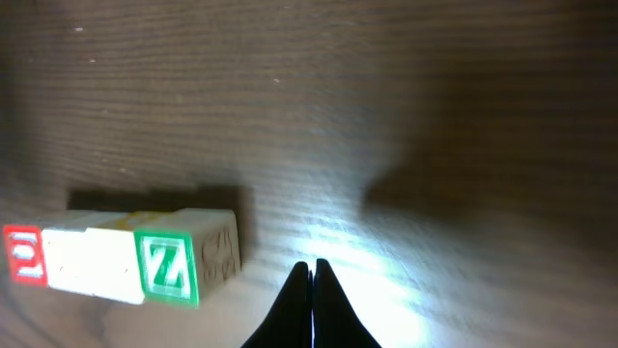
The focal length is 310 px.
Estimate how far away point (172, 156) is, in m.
0.152
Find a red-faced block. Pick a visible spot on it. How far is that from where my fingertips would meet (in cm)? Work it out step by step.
Where the fingertips would meet: at (305, 287), depth ≈ 9.5 cm
Red-faced block: at (22, 236), depth ≈ 15.3 cm
Forward = object depth - fingertip depth = 15.3 - 9.5 = 5.8 cm
Right of the fingertips ≈ -14.0 cm
Down from the fingertips ≈ -0.3 cm
Straight-line distance = sqrt(forward^2 + right^2 + down^2) = sqrt(5.8^2 + (-14.0)^2 + (-0.3)^2) = 15.2 cm
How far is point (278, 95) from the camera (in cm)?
12.8
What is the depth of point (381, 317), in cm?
12.6
